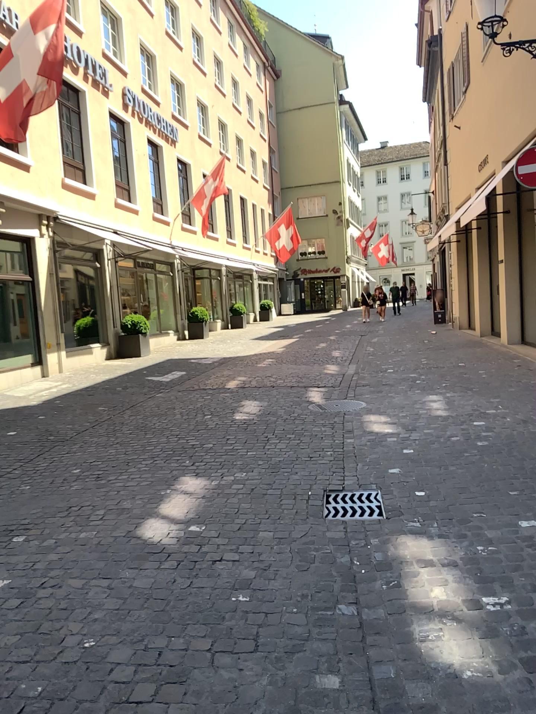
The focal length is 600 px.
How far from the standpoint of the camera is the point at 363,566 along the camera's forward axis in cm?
294

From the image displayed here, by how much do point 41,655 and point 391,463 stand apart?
9.81 feet

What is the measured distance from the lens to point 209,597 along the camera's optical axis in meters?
2.68

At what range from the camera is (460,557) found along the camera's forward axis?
294 cm

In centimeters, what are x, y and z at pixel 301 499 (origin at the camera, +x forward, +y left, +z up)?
(397, -22, -96)

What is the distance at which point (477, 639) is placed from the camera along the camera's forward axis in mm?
2252

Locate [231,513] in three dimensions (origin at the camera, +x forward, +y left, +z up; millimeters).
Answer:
(3750, 235, -997)

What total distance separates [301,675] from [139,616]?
791 mm

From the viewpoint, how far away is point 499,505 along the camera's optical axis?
3.60m

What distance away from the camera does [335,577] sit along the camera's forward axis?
2.84 meters

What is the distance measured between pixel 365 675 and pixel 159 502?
7.22ft

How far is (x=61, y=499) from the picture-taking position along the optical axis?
4.17 meters

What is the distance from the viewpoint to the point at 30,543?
11.2 feet

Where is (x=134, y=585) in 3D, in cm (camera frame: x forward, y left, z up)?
(282, 64, -109)

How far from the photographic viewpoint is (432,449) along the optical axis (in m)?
4.87
